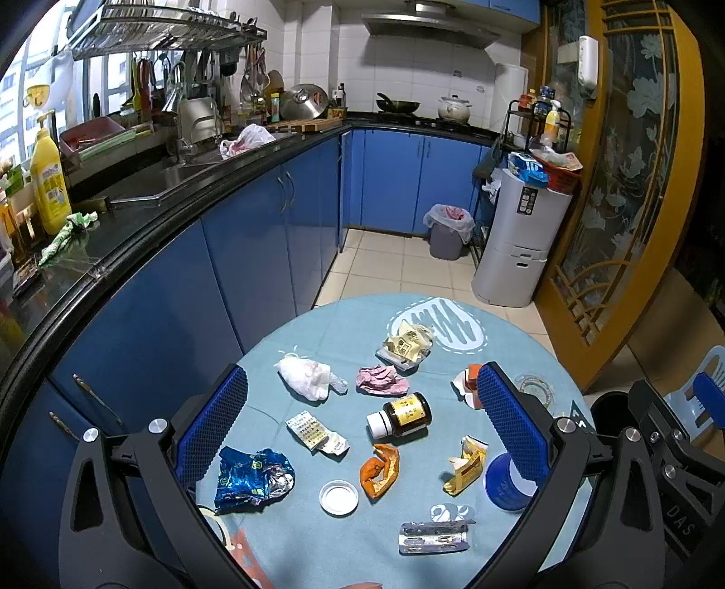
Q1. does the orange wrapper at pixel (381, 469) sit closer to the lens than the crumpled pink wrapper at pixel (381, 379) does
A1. yes

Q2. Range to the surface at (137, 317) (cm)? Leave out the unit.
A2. 30.3

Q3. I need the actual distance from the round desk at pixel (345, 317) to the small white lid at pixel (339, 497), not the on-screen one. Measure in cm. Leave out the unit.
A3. 28.1

